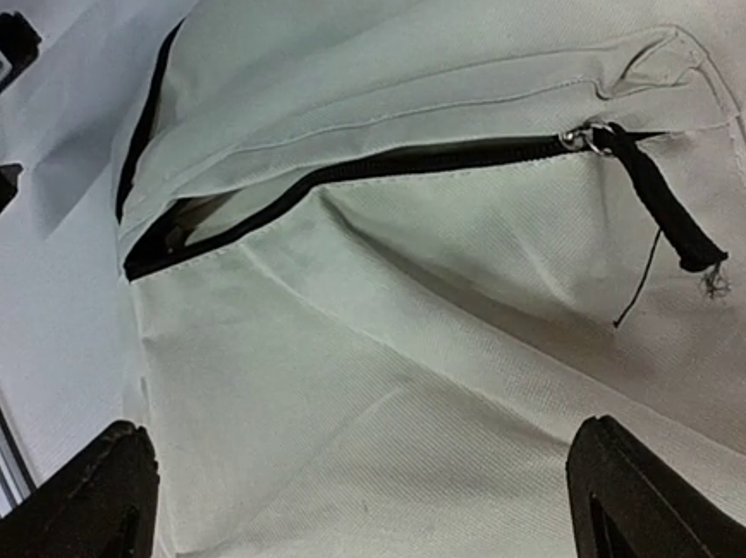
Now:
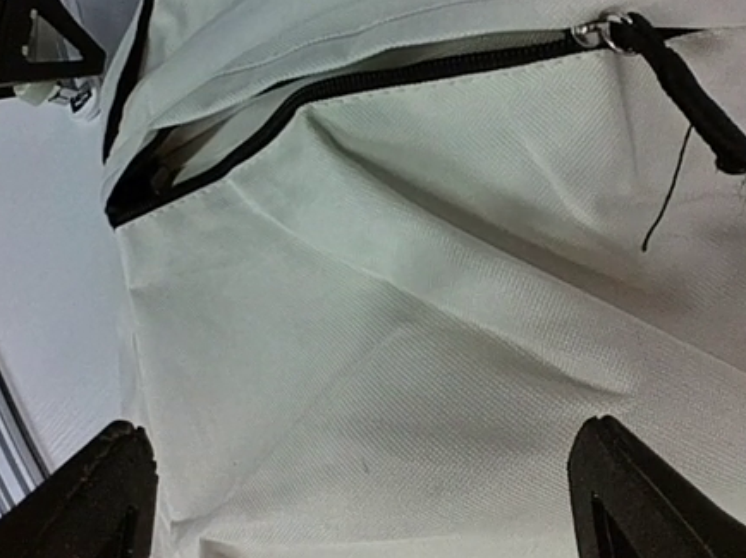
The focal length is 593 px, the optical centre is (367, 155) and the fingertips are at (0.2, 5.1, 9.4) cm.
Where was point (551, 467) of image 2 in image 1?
[528, 510]
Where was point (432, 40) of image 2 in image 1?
[437, 141]
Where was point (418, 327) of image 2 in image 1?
[414, 386]
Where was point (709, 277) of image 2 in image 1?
[672, 351]
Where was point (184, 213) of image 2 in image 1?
[198, 272]
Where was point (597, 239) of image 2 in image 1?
[574, 316]
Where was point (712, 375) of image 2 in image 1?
[669, 434]
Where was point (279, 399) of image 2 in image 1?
[284, 444]
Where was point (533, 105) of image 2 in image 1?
[523, 198]
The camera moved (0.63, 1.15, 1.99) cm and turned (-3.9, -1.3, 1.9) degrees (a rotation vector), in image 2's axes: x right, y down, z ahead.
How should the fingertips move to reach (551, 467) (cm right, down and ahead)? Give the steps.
In image 1: (528, 510)
Lens distortion: too large to triangulate
Depth ≈ 11.7 cm
Right of the camera ≈ 4.2 cm
Down from the camera ≈ 7.1 cm
From the fingertips = (right, down, depth) - fingertips = (4.2, 7.1, 11.7) - (0.2, 5.1, 9.4) = (4.0, 2.0, 2.3) cm
Between the fingers? no
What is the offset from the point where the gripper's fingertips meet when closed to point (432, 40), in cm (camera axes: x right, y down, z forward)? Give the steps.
In image 1: (437, 141)
Lens distortion: small
With the camera's turn undone = (437, 141) rotated by (3.9, 1.3, -1.9) degrees = (450, 98)
Disparity in y = 98 - 40 = 58 px
Pixels from centre = 98 - 155 = -57 px
Depth = (focal length · move down - pixels from centre · move ahead) / disparity = (593 · 1.15 - (-57) · 1.99) / 58 = (681.95 - (-113.43)) / 58 = 795.38 / 58 = 13.7 cm
Right of the camera = (x - centre x) · depth / focal length = (432 - 367) · 13.7 / 593 = 1.5 cm
Down from the camera = (y - centre y) · depth / focal length = (40 - 155) · 13.7 / 593 = -2.7 cm
From the fingertips = (right, down, depth) - fingertips = (1.5, -2.7, 13.7) - (0.2, 5.1, 9.4) = (1.3, -7.8, 4.3) cm
Between the fingers? no
